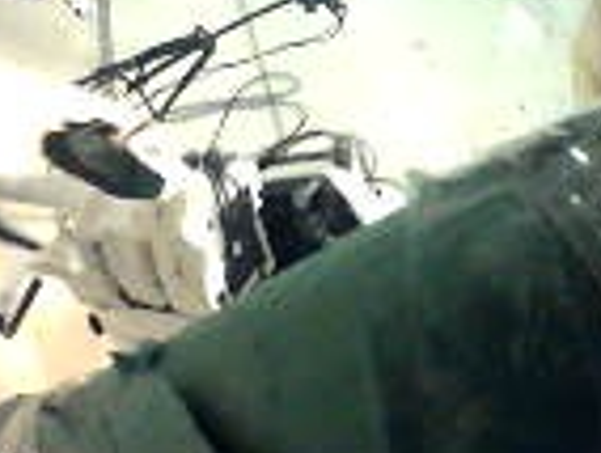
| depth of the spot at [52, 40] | 123 cm |
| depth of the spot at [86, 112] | 52 cm |
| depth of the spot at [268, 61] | 126 cm |
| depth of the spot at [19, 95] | 38 cm |
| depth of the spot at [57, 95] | 46 cm |
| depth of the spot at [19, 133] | 37 cm |
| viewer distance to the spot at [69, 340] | 36 cm |
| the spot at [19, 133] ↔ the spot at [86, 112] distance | 17 cm |
